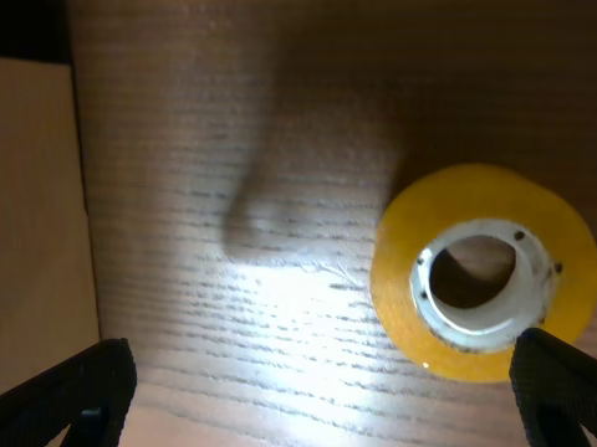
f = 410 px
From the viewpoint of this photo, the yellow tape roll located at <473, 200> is 3.7 inches away.
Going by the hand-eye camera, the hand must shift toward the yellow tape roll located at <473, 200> up.
